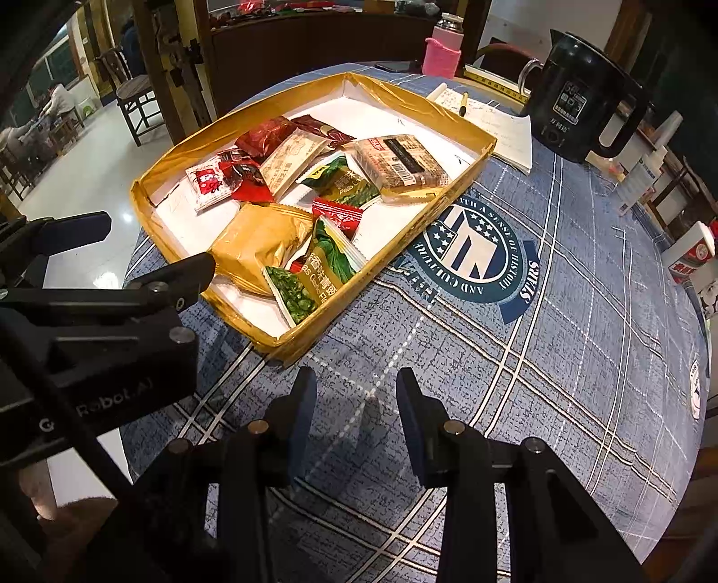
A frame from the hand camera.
What distance is the blue plaid tablecloth at column 561, row 359 from the camera at? In inches, please. A rough figure will do.
about 7 inches
How far from the camera would you say the spot at pixel column 471, row 114 is? In inches, please. A rough figure will do.
about 13 inches
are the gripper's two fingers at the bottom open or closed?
open
What depth does the camera see the spot at pixel column 286, row 436 at? In inches, please. A rough figure will do.
about 3 inches
I'm wondering how far the blue plaid tablecloth at column 561, row 359 is from the spot at pixel column 203, row 166. In inches, please. A rough figure will do.
about 15 inches
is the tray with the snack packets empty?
no, it has several packets
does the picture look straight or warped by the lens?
warped, like a wide-angle lens
